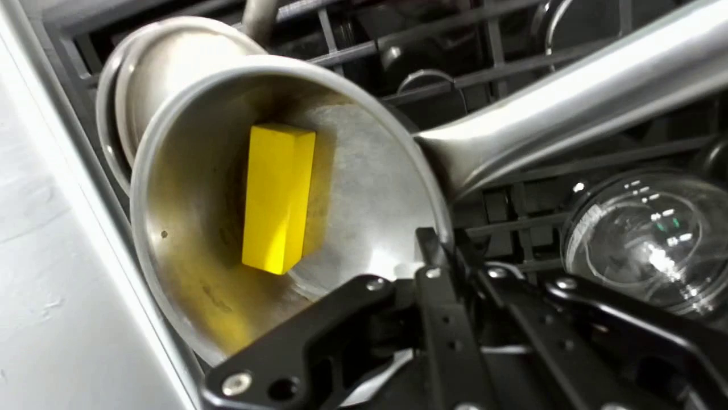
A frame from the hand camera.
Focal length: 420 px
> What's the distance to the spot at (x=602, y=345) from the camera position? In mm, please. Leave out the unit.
115
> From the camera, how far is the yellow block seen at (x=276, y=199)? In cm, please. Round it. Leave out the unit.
22
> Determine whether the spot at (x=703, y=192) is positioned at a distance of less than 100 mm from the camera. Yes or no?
No.
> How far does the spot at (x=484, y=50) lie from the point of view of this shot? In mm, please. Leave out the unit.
386
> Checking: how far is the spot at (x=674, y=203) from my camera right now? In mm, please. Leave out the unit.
327
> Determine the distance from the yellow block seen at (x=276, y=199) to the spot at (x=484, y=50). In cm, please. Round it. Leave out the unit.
27
